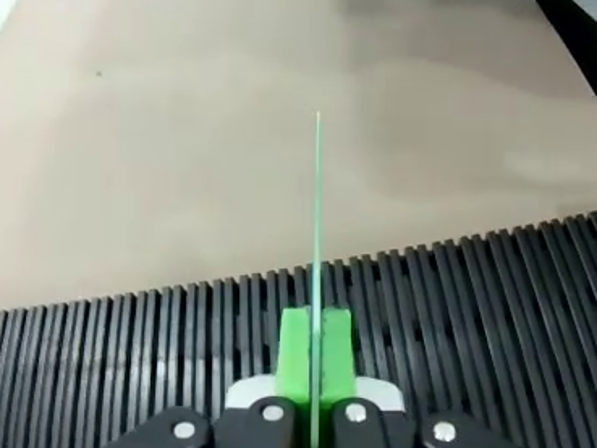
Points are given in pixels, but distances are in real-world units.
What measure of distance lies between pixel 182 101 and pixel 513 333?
321mm

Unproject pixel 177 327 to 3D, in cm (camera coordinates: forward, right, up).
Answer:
(31.9, -6.8, -5.9)

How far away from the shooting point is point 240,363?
30.5 cm

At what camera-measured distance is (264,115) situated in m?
0.44

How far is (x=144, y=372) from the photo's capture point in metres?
0.31

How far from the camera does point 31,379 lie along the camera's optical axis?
1.035 ft

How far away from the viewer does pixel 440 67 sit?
43.2 centimetres

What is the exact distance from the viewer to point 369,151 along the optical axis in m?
0.39

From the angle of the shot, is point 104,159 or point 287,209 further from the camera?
point 104,159

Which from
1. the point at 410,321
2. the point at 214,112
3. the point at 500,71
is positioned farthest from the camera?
the point at 214,112

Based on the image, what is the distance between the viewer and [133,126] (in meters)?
0.46

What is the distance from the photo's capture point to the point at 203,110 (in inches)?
17.91

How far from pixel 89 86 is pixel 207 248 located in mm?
242

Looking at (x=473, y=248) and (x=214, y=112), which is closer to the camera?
(x=473, y=248)

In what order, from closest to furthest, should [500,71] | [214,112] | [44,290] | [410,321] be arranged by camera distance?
1. [410,321]
2. [44,290]
3. [500,71]
4. [214,112]

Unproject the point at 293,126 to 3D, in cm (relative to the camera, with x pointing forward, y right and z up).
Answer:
(42.3, -0.4, 7.1)

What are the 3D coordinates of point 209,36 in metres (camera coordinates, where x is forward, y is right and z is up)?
(0.517, -0.084, 0.174)

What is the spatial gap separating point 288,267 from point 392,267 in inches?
2.69

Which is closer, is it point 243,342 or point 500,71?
point 243,342

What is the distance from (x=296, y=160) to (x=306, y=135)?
2.5cm

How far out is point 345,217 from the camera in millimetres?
366

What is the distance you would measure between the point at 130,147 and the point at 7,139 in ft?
0.49

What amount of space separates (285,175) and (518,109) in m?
0.17
